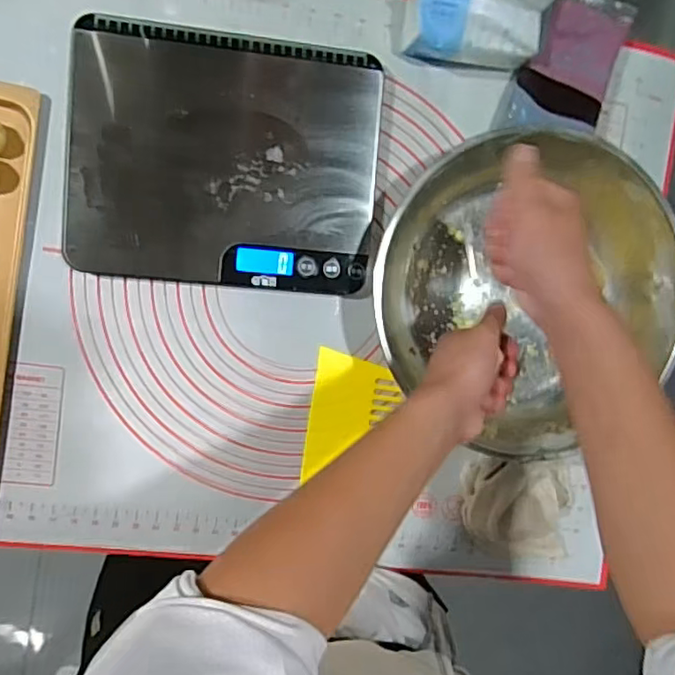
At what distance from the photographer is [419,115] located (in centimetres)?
61.5

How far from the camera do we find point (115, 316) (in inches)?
23.35

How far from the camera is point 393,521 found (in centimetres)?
39.0

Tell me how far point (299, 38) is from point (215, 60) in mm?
93

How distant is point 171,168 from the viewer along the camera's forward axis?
0.568 meters

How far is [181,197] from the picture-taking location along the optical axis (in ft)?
1.873

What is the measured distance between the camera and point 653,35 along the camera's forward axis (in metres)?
0.723

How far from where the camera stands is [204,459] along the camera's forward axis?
613 millimetres

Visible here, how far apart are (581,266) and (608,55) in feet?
1.083

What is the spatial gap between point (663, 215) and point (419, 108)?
262mm

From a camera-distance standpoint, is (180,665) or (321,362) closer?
(180,665)

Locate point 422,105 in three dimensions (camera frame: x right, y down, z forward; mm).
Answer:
(86, -235, 614)

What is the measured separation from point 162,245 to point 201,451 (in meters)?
0.209

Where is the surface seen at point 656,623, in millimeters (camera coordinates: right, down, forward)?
(196, 176, 365)

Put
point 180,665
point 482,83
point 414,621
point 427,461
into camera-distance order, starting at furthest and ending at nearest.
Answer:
1. point 482,83
2. point 414,621
3. point 427,461
4. point 180,665

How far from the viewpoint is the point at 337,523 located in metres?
0.348

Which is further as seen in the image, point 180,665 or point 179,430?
point 179,430

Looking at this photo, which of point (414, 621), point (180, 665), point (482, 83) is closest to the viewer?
point (180, 665)

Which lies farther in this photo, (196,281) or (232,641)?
(196,281)

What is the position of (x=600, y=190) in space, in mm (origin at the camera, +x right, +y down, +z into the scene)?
(280, -157, 644)

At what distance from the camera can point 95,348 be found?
1.942ft

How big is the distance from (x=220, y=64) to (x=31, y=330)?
308 millimetres

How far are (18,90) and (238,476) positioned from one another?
0.422m
